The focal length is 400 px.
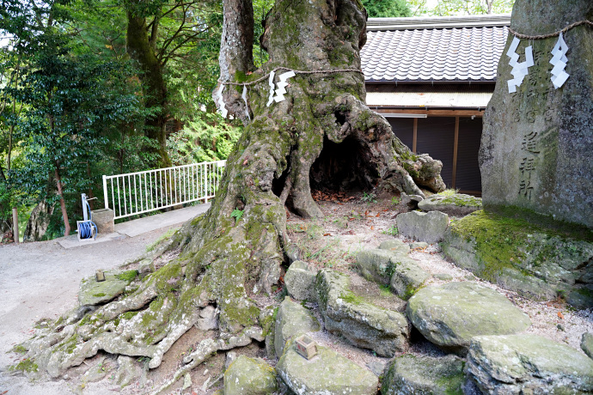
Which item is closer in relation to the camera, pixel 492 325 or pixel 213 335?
pixel 492 325

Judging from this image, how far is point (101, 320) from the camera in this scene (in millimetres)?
4660

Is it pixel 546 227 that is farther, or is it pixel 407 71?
pixel 407 71

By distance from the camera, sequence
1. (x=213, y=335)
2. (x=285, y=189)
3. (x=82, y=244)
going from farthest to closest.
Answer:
1. (x=82, y=244)
2. (x=285, y=189)
3. (x=213, y=335)

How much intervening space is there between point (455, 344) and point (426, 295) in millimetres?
476

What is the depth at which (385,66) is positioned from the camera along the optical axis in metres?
10.2

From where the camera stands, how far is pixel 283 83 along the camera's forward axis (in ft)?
19.7

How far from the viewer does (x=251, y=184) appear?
5031 millimetres

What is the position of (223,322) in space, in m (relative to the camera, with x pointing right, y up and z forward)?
(-0.75, -1.30, 4.11)

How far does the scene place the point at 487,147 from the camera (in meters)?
4.20

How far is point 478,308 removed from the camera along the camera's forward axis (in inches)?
116

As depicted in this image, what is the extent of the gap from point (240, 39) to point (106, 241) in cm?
552

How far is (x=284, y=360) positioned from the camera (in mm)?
3133

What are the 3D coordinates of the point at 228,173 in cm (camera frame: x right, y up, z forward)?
(-99, 36, 576)

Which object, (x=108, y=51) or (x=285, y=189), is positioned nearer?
(x=285, y=189)

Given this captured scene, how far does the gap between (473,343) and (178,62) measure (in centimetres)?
1389

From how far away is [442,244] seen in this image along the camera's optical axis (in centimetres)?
429

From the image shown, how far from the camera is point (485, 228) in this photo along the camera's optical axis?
387 centimetres

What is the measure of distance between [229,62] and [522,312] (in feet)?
19.4

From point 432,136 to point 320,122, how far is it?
4702 mm

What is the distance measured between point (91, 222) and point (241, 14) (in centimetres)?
587

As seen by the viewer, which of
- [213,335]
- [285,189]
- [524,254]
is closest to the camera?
[524,254]

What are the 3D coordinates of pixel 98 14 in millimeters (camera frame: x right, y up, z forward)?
(-5666, 5248, 11320)
